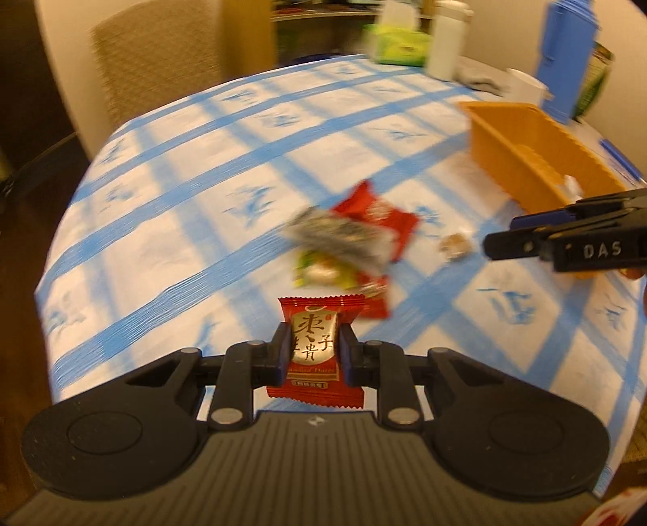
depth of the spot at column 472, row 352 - 19.6 cm.
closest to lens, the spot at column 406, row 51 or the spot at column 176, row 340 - The spot at column 176, row 340.
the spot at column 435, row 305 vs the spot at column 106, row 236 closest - The spot at column 435, row 305.
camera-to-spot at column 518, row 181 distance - 27.3 cm.
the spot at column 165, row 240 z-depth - 25.6 cm.
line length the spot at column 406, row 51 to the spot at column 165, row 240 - 61.4 cm.
